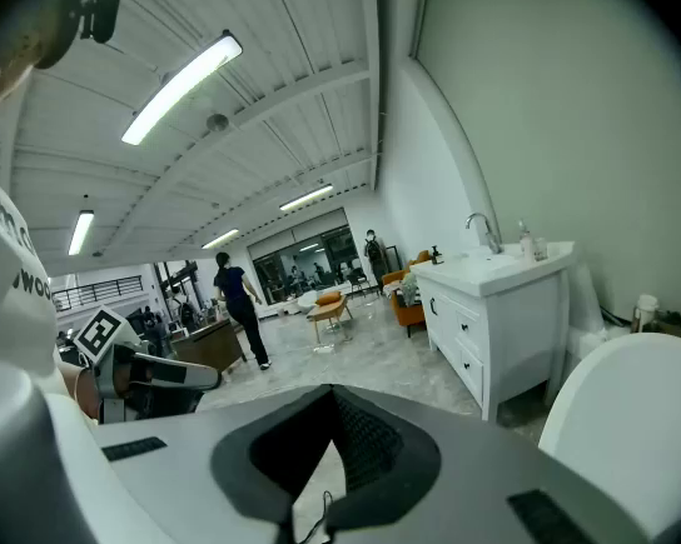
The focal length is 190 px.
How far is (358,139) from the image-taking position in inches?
112.59

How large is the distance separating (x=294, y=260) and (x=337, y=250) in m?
1.091

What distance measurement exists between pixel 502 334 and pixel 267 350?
9.943 feet

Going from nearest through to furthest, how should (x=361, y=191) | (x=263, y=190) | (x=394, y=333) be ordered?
(x=394, y=333) < (x=263, y=190) < (x=361, y=191)

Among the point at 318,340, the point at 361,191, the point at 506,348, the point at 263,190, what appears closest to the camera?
the point at 506,348

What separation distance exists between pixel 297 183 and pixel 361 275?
8.269ft

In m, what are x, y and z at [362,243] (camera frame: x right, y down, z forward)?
(0.531, -0.705, 4.587)

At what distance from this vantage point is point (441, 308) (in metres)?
1.057

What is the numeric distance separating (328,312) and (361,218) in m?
2.902

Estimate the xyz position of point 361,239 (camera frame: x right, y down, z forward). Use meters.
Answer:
(0.501, -0.797, 4.588)

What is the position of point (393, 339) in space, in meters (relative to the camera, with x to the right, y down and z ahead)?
(0.596, 0.744, 1.973)

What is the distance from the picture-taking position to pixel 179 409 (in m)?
0.147

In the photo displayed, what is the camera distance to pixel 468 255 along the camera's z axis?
4.127ft

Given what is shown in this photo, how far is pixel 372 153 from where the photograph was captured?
308.7 centimetres

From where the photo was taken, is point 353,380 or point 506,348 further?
point 353,380

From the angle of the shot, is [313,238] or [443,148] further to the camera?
[313,238]

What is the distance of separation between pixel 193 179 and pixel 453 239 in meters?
3.414

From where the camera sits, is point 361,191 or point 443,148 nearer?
point 443,148

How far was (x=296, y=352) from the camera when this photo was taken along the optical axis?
2422 mm

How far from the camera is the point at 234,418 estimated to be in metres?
0.059

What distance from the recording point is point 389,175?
3132 mm

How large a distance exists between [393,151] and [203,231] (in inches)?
170.82

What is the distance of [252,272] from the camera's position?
15.188 feet
